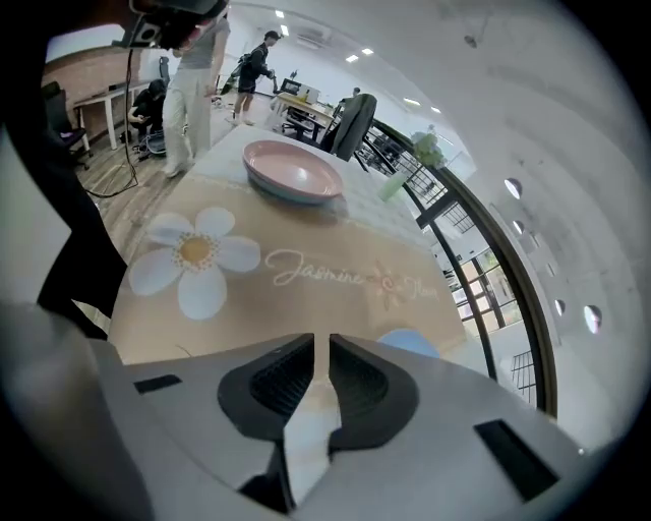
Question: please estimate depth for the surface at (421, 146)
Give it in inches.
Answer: ~15.7 in

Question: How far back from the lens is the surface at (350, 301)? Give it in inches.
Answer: ~9.8 in

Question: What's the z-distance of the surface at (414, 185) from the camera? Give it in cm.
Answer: ~408.2 cm

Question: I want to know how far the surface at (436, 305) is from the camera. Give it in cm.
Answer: ~37.5 cm

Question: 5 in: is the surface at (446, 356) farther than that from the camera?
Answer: yes

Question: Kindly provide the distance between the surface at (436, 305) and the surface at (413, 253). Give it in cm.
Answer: ~17.5 cm

